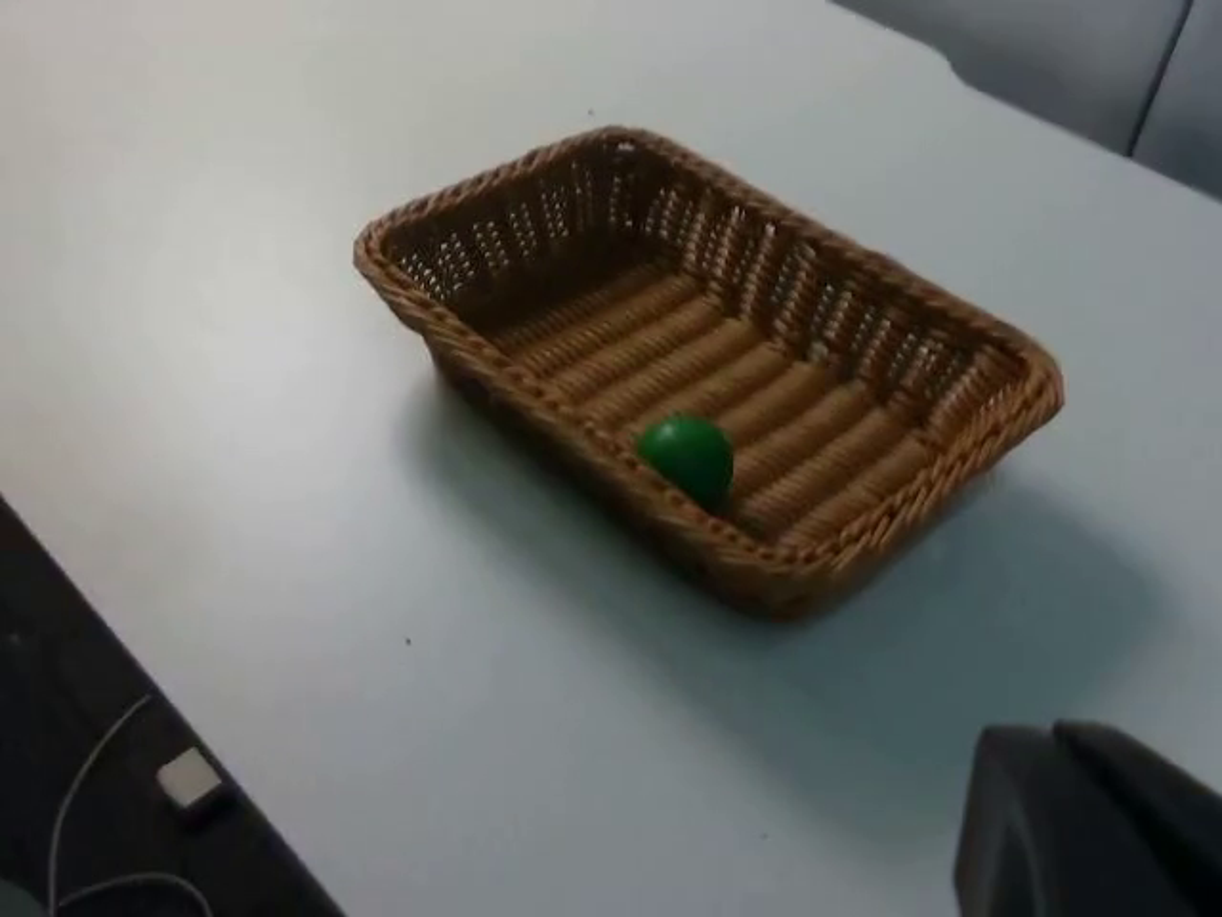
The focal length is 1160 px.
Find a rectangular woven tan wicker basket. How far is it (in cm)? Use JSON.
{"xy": [604, 287], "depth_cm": 63.0}
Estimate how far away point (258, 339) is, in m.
0.598
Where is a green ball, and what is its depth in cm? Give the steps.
Pixel: (684, 447)
Edge pixels: (657, 424), (729, 484)
Size in pixels = sqrt((729 - 657)^2 + (484 - 424)^2) = 94 px
Actual size: about 4.1 cm
Distance from the camera = focal length * actual size / size in pixels = 1160 * 4.1 / 94 = 50.6 cm
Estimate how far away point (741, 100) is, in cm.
80.3
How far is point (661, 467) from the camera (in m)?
0.494
